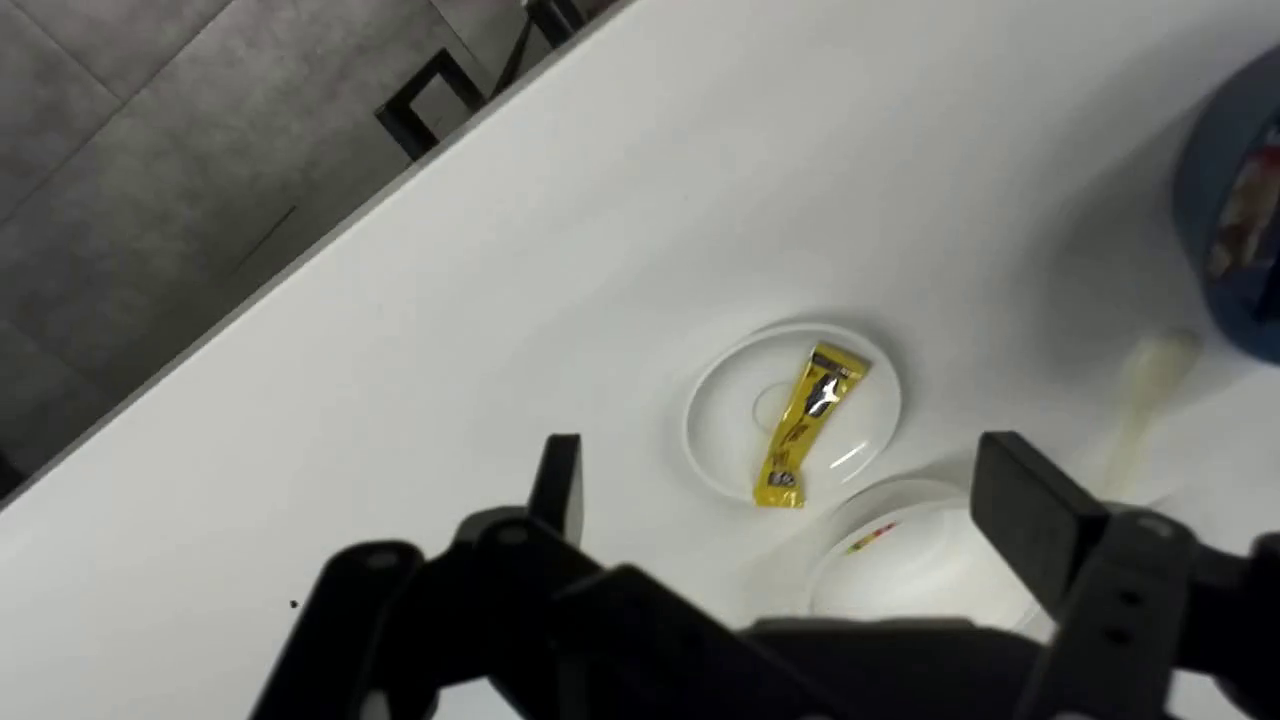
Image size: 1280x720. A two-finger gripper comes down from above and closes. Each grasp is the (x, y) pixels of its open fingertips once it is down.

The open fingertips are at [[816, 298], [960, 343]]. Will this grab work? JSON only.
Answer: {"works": false, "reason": "misses"}

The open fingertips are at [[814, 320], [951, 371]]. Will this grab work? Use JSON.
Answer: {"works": false, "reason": "misses"}

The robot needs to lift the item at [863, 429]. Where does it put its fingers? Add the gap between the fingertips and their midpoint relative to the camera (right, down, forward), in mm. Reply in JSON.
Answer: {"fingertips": [[754, 423], [890, 454]], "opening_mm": 89, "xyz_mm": [105, 44, 428]}

